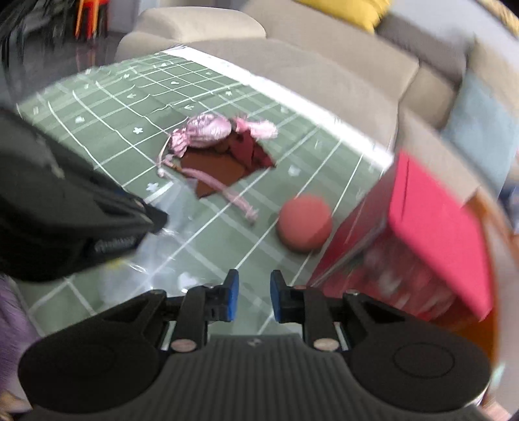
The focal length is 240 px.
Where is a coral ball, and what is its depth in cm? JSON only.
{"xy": [305, 217], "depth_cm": 20.5}
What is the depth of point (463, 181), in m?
0.524
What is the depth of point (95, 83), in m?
0.312
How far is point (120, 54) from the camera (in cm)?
64.0
